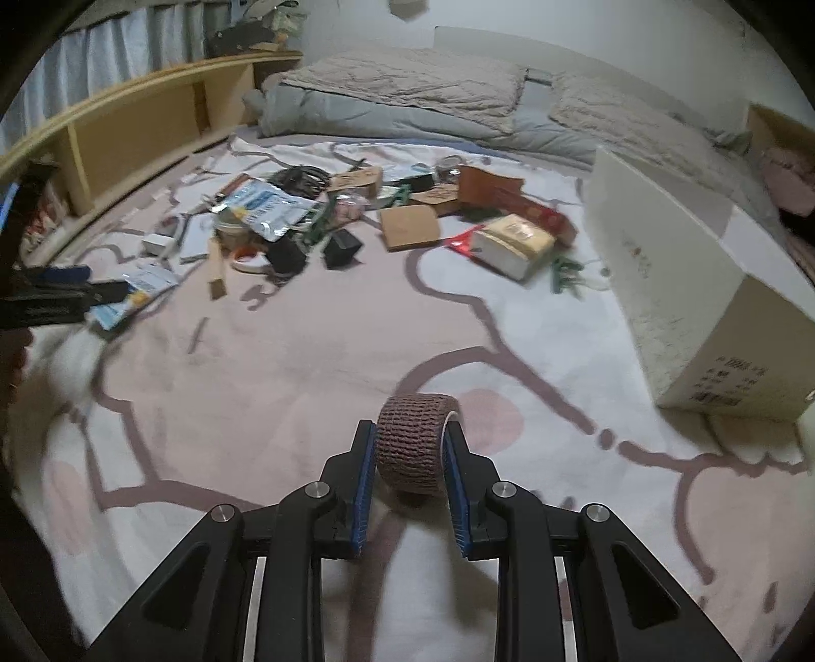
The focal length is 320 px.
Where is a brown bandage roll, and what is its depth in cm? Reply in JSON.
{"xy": [411, 421], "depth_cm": 11.7}
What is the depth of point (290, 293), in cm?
22.3
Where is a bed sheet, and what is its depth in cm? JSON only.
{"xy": [230, 398], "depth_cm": 15.5}
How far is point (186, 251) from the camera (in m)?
0.262
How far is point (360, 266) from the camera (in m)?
0.249
